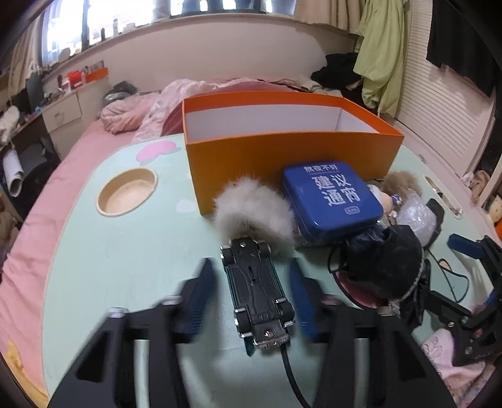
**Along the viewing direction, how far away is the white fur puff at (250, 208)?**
That's 0.11 m.

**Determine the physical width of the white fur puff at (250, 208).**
That'd be about 0.05 m.

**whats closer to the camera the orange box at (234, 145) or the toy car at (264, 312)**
The toy car.

